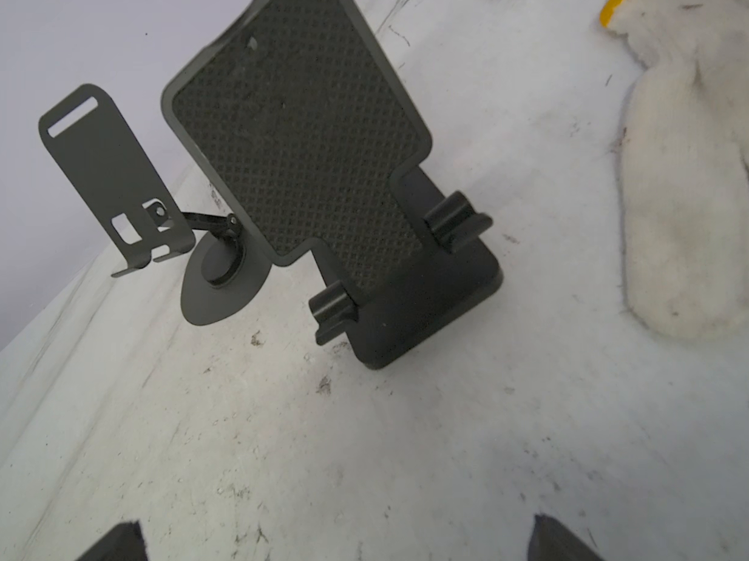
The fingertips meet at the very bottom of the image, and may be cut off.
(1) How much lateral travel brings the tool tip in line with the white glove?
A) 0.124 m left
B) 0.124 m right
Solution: B)
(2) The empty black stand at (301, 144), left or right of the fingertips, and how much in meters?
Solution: 0.007 m left
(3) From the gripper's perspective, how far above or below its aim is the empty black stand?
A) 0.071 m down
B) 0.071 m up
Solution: B)
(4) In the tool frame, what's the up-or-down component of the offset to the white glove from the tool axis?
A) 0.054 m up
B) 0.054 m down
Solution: A)
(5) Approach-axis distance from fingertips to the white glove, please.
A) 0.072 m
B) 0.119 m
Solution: A)
